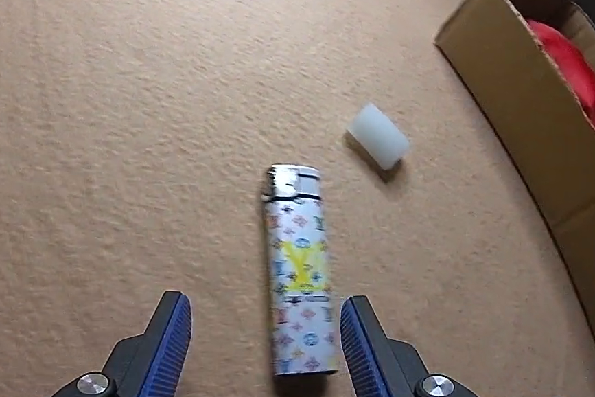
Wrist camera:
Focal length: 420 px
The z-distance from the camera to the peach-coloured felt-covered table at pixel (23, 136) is 15.3 centimeters.
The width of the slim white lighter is 2.2 centimeters.
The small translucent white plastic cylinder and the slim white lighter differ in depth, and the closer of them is the slim white lighter.
